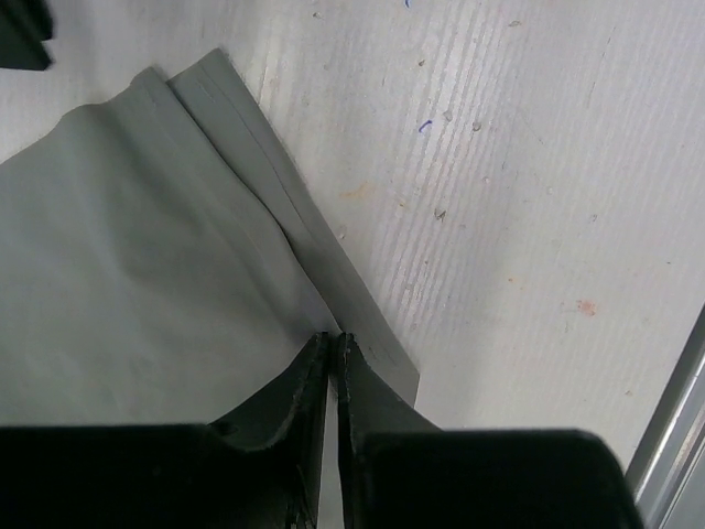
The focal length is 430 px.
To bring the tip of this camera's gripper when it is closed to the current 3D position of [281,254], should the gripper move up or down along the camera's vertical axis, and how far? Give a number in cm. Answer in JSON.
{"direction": "up", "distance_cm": 2.9}

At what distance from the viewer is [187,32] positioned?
134mm

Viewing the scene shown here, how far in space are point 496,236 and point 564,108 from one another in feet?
0.16

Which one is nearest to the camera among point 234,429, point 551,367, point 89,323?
point 234,429

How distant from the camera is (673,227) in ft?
0.53

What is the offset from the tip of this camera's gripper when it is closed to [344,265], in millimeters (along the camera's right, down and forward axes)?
(3, -26, 9)

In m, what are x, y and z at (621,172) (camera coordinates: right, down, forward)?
(0.094, -0.034, 0.153)

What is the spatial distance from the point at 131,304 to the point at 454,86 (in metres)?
0.13

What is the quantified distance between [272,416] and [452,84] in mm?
118

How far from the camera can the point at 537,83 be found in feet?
0.47

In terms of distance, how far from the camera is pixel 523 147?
0.15 metres

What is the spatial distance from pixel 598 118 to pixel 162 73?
14.7cm

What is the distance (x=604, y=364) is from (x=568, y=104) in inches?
4.14

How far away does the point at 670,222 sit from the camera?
15.9cm

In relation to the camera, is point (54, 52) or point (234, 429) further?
point (54, 52)

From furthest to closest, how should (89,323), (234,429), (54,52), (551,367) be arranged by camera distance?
1. (551,367)
2. (89,323)
3. (54,52)
4. (234,429)

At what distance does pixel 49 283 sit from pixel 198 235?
0.06m

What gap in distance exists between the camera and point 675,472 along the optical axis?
0.629 ft

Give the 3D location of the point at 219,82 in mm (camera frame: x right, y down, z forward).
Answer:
(-45, -60, 137)

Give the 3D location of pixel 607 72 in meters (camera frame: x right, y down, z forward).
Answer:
(0.083, -0.066, 0.142)

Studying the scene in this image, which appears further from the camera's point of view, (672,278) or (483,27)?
(672,278)

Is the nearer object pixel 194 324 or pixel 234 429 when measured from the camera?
pixel 234 429

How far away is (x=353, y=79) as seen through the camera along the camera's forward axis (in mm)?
140

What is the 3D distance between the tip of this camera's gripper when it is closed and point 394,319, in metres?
0.03

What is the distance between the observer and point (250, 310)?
15.3 cm

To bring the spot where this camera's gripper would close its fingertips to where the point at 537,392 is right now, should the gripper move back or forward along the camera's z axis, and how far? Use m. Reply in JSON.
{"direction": "forward", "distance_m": 0.031}

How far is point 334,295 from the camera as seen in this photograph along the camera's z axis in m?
0.16
